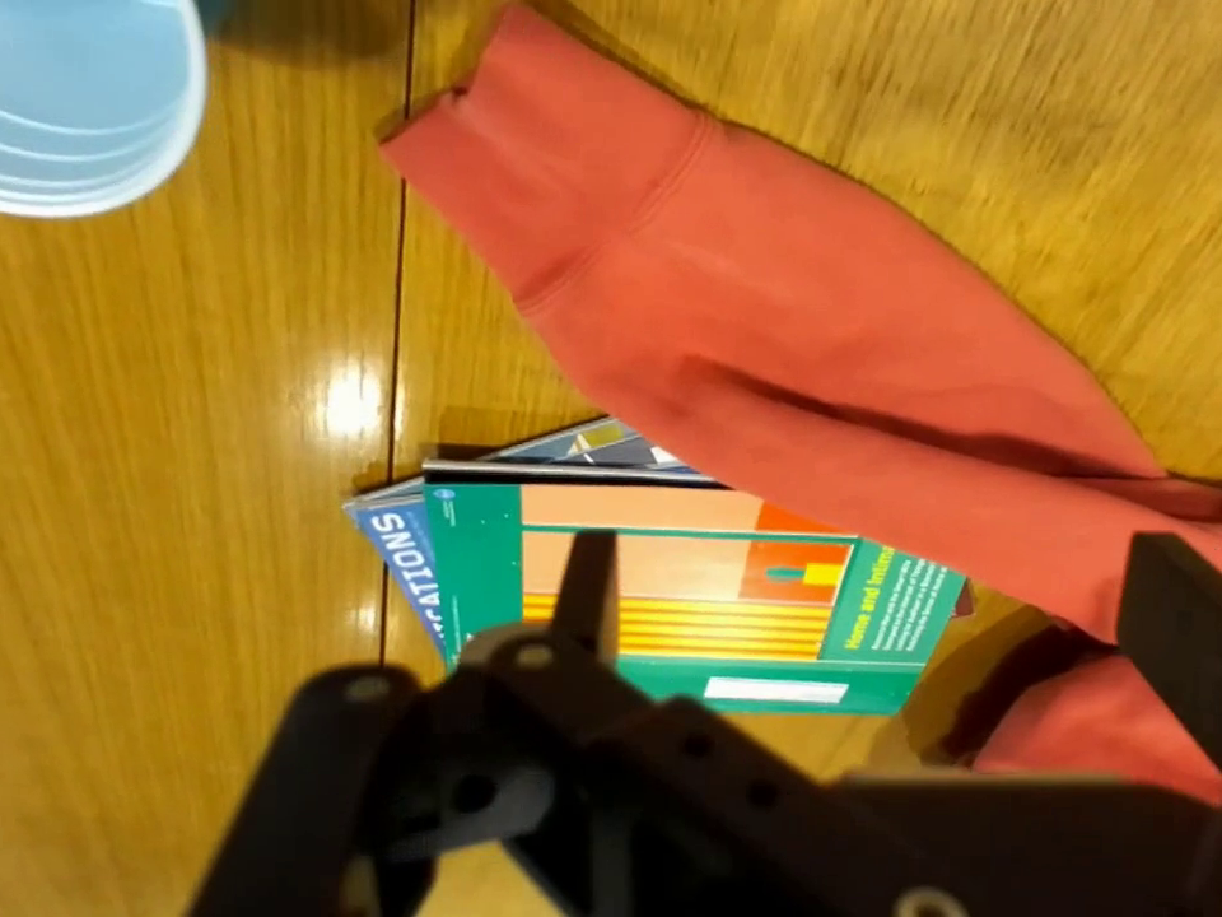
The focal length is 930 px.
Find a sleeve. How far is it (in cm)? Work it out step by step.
Location: (786, 292)
Endpoints: (744, 488), (907, 216)
Size in the image = √((907 − 744)² + (488 − 216)²) = 317 px
True size ≈ 13.4 cm
Distance = focal length × true size / size in the image = 930 × 13.4 / 317 = 39.3 cm
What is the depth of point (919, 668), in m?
0.559
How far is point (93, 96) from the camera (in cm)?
22.6
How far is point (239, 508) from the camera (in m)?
0.455
